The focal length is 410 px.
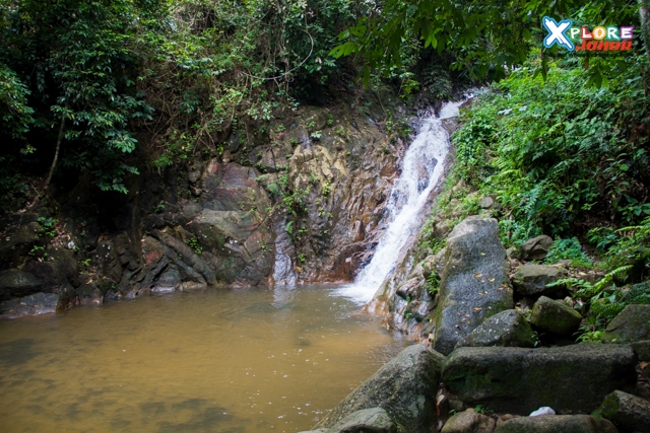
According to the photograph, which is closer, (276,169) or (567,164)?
(567,164)

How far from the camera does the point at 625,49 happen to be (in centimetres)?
558

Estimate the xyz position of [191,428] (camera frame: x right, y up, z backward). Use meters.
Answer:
(-1.35, -2.15, -4.11)

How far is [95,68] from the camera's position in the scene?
9375mm

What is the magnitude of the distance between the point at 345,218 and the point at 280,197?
2.15m

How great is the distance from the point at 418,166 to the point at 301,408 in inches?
387

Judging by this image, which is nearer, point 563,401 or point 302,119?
point 563,401

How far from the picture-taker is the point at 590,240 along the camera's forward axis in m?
5.25

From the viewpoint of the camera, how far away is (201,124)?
12875 mm

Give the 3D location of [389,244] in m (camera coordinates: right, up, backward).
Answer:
(1.80, -0.79, -11.32)

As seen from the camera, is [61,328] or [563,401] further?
[61,328]

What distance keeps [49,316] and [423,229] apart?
806cm

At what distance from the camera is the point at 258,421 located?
4.21m

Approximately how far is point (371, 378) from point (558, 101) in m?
5.51

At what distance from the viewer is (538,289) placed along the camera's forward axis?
15.9ft

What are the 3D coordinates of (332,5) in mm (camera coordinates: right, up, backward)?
(256, 7098, -13617)

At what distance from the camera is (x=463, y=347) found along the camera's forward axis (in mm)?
3887

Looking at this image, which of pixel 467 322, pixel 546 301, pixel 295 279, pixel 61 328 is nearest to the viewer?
pixel 546 301

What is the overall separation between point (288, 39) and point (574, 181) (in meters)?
10.8

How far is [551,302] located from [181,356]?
5043 millimetres

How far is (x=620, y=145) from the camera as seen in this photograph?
551 cm

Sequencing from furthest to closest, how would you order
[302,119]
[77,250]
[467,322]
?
[302,119] > [77,250] > [467,322]

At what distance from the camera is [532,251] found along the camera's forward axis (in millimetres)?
5609
